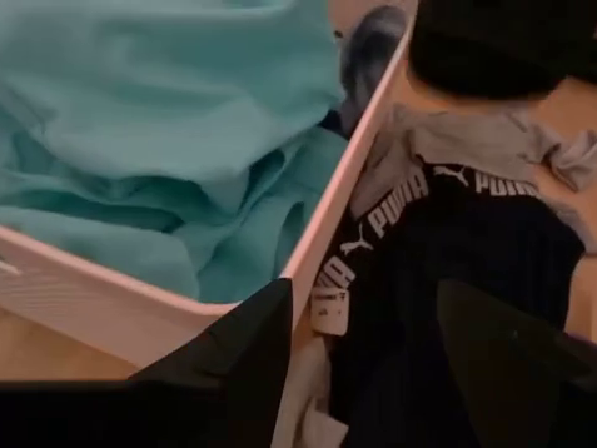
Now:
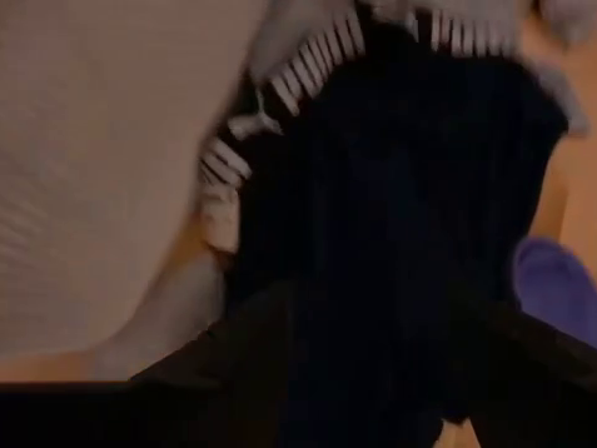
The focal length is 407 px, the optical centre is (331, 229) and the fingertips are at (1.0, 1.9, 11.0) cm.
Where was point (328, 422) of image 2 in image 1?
out of view
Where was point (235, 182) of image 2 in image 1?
[346, 285]
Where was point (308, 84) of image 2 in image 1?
[391, 218]
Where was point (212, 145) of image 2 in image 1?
[330, 259]
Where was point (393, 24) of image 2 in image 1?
[448, 175]
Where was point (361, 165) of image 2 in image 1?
[432, 275]
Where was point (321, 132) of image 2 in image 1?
[402, 250]
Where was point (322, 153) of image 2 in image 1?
[403, 266]
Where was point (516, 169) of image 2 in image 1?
[547, 280]
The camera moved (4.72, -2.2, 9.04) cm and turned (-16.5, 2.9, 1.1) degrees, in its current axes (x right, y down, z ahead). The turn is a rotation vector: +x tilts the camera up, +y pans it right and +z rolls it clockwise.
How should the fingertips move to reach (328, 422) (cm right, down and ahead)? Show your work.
Match in image 1: out of view, so can't triangulate
Depth by eye ≈ 20.7 cm
Right of the camera = (x - centre x) · depth / focal length = (328 - 331) · 20.7 / 407 = -0.2 cm
Down from the camera = (y - centre y) · depth / focal length = (422 - 229) · 20.7 / 407 = 9.8 cm
From the fingertips = (right, down, depth) - fingertips = (-0.2, 9.8, 20.7) - (1.0, 1.9, 11.0) = (-1.2, 7.9, 9.7) cm
Between the fingers? no
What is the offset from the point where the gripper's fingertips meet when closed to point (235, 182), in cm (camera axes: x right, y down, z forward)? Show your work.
Match in image 1: (346, 285)
Lens distortion: small
With the camera's turn undone = (346, 285) rotated by (16.5, -2.9, -1.1) degrees = (325, 167)
Shift in x = 325 - 235 = 90 px
Pixels from centre = 325 - 331 = -6 px
Depth = (focal length · move right - pixels from centre · move ahead) / shift = (407 · 4.72 - (-6) · 9.04) / 90 = (1921.04 - (-54.24)) / 90 = 1975.28 / 90 = 21.9 cm
Right of the camera = (x - centre x) · depth / focal length = (235 - 331) · 21.9 / 407 = -5.2 cm
Down from the camera = (y - centre y) · depth / focal length = (182 - 229) · 21.9 / 407 = -2.5 cm
From the fingertips = (right, down, depth) - fingertips = (-5.2, -2.5, 21.9) - (1.0, 1.9, 11.0) = (-6.2, -4.4, 10.9) cm
Between the fingers? no
